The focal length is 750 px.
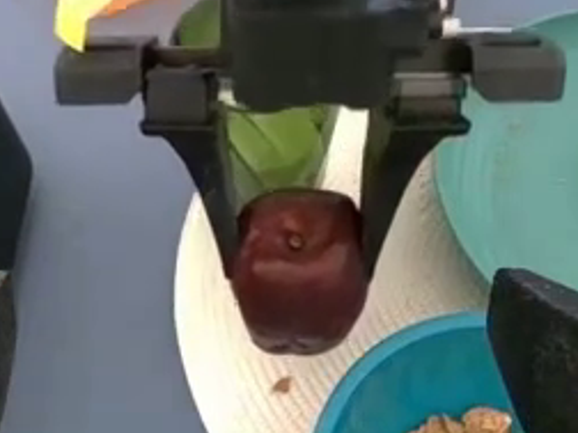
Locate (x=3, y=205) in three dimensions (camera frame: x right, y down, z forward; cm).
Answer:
(-15.8, -0.6, 39.5)

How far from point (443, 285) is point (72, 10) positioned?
0.256 metres

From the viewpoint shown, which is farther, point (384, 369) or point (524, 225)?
point (524, 225)

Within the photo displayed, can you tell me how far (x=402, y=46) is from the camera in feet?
0.705

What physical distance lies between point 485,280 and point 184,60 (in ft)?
0.647

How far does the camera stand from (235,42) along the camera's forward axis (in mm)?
211

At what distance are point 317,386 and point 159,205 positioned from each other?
0.146m

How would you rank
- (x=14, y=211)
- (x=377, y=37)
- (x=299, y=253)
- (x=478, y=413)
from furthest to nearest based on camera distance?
(x=14, y=211), (x=478, y=413), (x=299, y=253), (x=377, y=37)

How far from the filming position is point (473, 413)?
13.97 inches

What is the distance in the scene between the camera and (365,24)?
209 mm

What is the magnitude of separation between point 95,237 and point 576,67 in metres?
0.311

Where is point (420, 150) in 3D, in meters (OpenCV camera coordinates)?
(0.048, -0.025, 0.283)

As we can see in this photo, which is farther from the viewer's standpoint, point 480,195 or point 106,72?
point 480,195

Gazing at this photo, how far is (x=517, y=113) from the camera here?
46.0 centimetres

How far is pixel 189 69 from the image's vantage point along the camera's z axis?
0.887 feet

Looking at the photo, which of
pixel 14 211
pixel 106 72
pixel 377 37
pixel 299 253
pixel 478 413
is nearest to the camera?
pixel 377 37

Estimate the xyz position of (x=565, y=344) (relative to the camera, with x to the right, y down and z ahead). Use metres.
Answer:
(0.034, 0.016, 0.097)

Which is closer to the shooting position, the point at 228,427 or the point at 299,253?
the point at 299,253

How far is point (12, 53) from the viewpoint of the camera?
1.710ft

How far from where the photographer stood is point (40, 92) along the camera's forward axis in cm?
49.9

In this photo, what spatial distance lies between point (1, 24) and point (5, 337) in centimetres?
50.6

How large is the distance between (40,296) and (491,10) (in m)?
0.360

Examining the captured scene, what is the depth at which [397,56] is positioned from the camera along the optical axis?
218 millimetres
